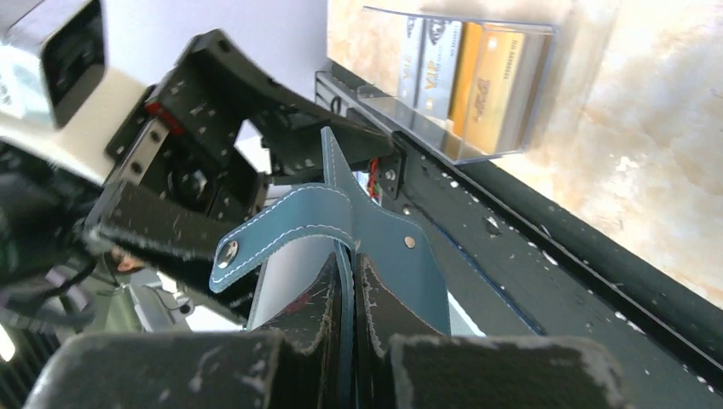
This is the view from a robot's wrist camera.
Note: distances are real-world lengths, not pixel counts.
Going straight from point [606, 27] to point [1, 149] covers 33.1 centimeters.
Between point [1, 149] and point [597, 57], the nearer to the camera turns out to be point [1, 149].
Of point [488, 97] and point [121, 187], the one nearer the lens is point [121, 187].
